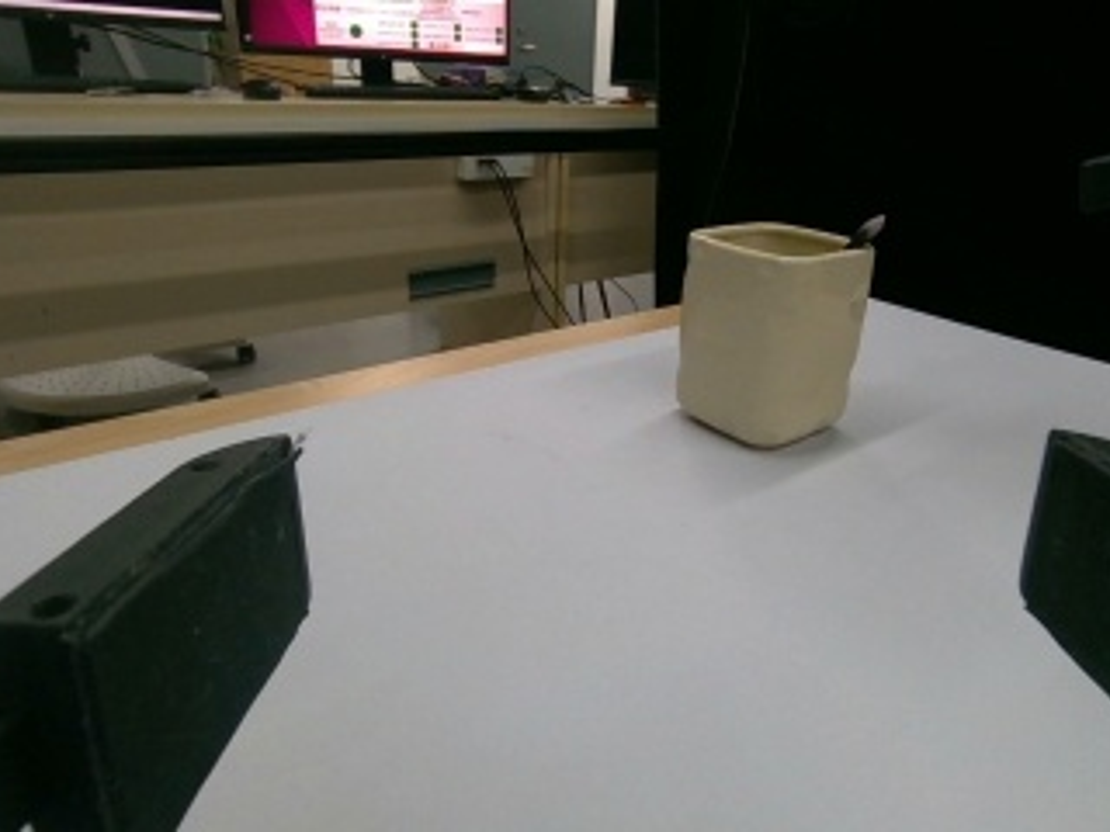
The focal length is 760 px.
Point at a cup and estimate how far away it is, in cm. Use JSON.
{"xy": [775, 303], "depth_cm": 37.7}
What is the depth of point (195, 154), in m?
0.990
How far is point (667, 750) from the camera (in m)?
0.229
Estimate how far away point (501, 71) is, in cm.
192.6
